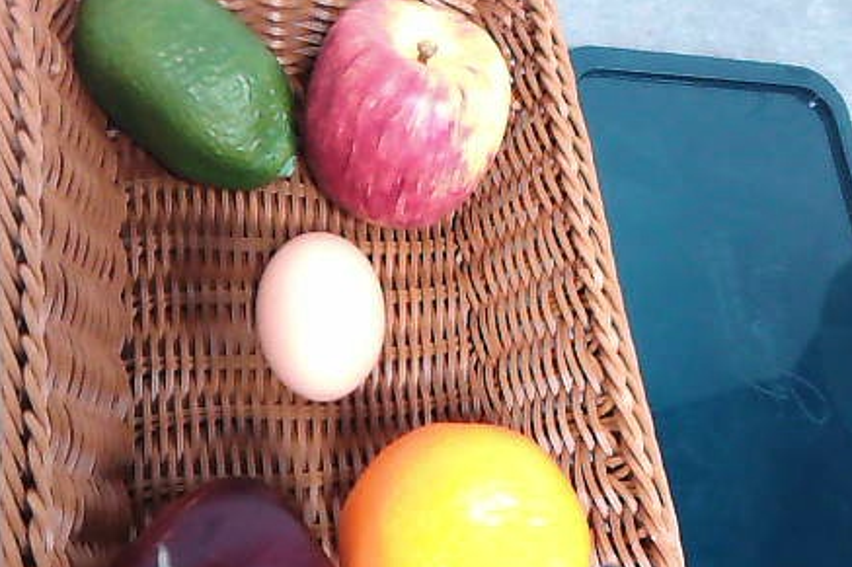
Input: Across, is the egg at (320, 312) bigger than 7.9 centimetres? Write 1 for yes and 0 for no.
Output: 0
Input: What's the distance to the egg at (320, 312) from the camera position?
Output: 28.8 centimetres.
